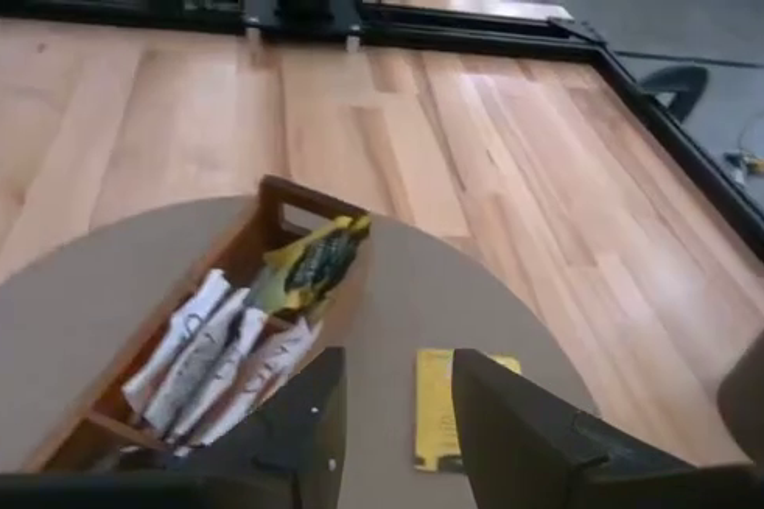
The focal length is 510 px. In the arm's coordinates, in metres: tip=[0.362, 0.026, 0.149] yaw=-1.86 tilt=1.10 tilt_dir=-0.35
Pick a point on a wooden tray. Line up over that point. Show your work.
Wooden tray: at (94, 428)
Spot straight below the gripper: below the picture
Error right in the picture ≈ -0.103 m
Error up in the picture ≈ 0.032 m
Picture right, in the arm's axes = (cos(yaw), sin(yaw)) = (cos(-1.86), sin(-1.86)) = (-0.285, -0.958)
Picture up, in the arm's axes = (-sin(yaw), cos(yaw)) = (0.958, -0.285)
Move = error right × picture right + error up × picture up = -0.103 × (-0.285, -0.958) + 0.032 × (0.958, -0.285) = (0.060, 0.090) m
Goal = tip + move = (0.362, 0.026) + (0.060, 0.090) = (0.422, 0.116) m
Distance to move = √(0.060² + 0.090²) = 0.108 m
Lined up before moving (within 0.02 m)? 0.108 ≥ 0.02, so no
